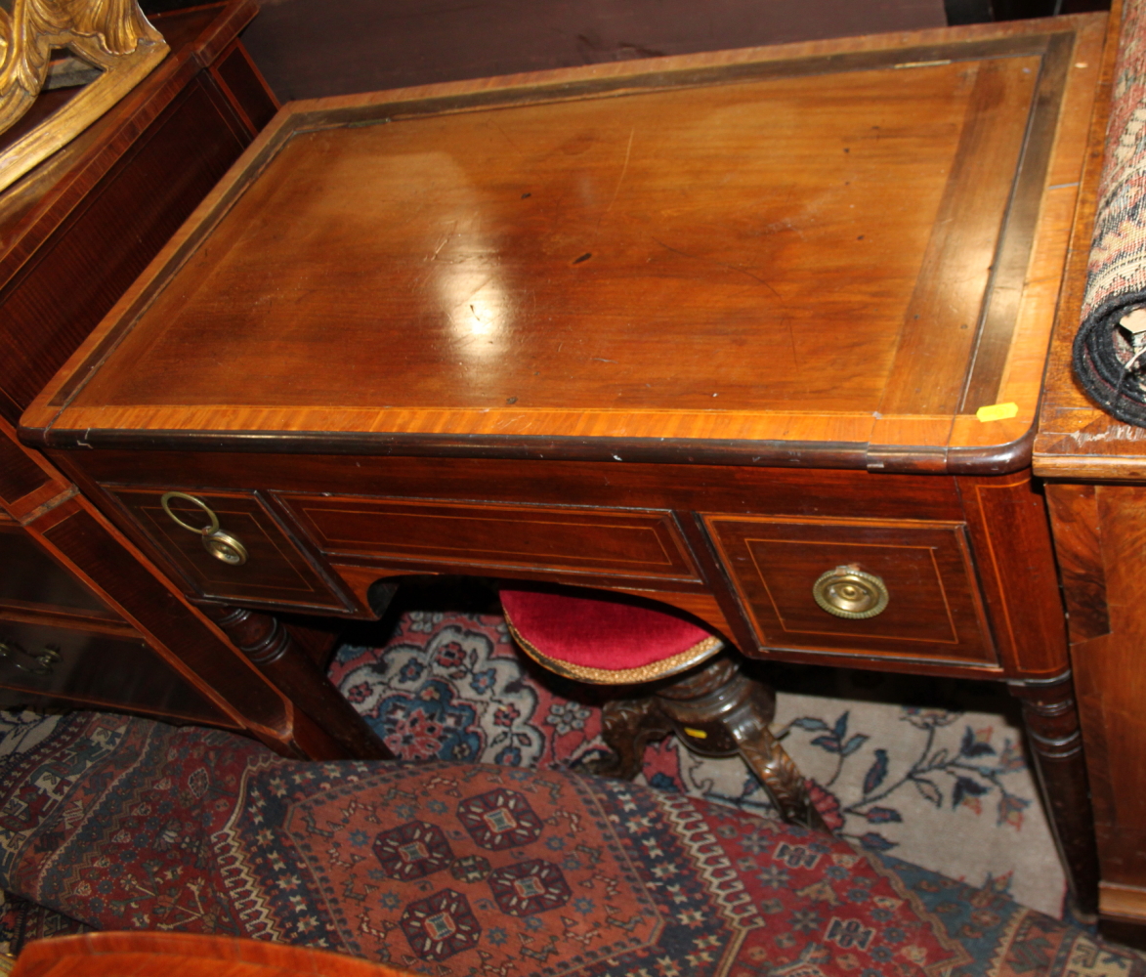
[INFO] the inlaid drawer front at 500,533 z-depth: 139 centimetres
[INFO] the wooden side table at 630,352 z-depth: 131 centimetres
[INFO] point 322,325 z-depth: 145 centimetres
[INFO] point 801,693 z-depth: 192 centimetres
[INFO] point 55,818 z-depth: 193 centimetres
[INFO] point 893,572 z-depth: 126 centimetres
